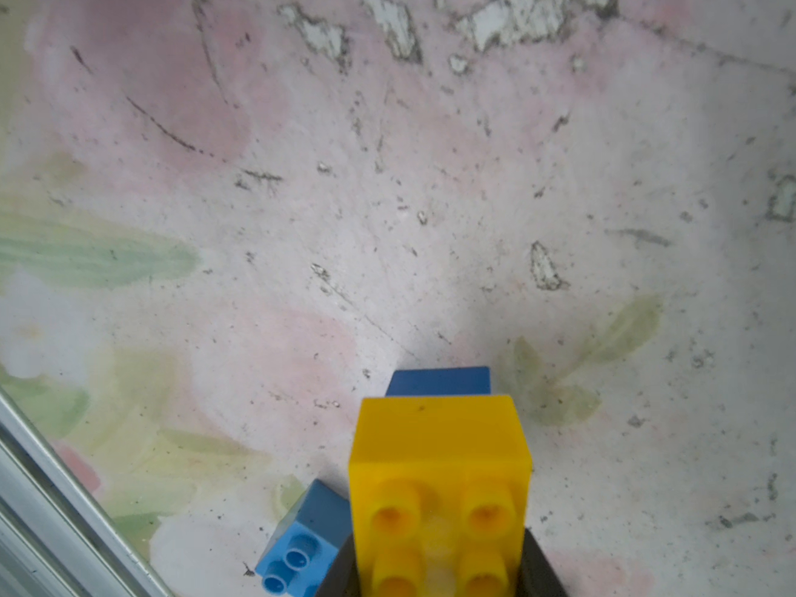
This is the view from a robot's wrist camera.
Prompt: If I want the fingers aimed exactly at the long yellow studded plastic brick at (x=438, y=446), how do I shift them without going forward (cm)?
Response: 0.1 right, then 3.6 up

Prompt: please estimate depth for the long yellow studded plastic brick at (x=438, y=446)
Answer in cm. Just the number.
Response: 7.5

